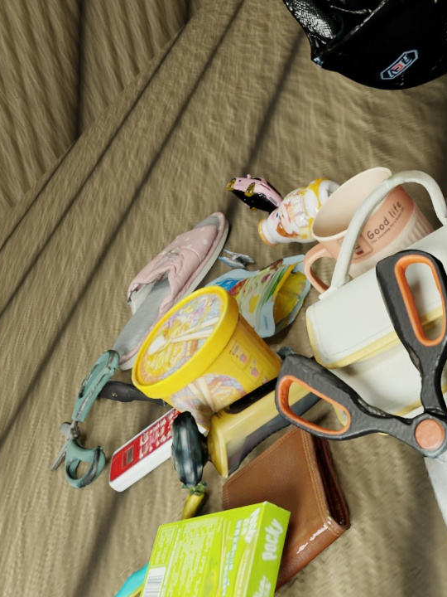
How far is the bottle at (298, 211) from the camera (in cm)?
87.3
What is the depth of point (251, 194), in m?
1.01
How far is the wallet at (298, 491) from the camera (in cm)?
58.7
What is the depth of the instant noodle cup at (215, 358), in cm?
70.6
